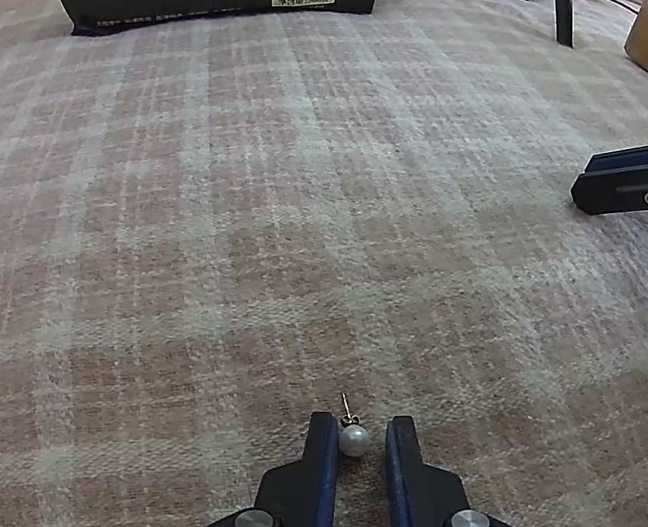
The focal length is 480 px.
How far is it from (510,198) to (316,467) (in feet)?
0.468

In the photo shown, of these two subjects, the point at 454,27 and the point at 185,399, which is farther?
the point at 454,27

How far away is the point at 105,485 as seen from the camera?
0.107m

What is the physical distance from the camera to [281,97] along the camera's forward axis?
228 mm

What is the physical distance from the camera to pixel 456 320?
0.481 ft

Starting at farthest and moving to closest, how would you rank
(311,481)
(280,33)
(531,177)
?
(280,33), (531,177), (311,481)

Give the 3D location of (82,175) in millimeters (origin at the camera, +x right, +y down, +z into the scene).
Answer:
(-102, -39, 183)

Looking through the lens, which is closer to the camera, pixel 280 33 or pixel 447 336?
pixel 447 336

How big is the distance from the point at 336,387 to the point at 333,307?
27 millimetres

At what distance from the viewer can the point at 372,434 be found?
121 millimetres

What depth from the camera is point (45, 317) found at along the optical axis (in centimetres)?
13.8

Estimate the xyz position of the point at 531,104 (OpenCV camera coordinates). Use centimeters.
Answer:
(11.7, -9.3, 24.9)

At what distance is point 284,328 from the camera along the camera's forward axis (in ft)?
0.464

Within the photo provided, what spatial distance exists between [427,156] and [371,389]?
0.374 feet

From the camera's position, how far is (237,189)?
0.591 ft

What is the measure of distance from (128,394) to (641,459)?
15.4 cm

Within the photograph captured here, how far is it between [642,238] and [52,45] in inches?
15.07

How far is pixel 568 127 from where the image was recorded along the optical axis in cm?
23.5

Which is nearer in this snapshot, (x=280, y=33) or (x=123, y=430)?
(x=123, y=430)

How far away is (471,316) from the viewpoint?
0.485 ft

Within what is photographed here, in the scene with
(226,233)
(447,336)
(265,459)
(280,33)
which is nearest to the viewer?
(265,459)

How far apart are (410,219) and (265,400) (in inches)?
3.40

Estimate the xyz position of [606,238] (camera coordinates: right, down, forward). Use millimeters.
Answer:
(117, -13, 177)
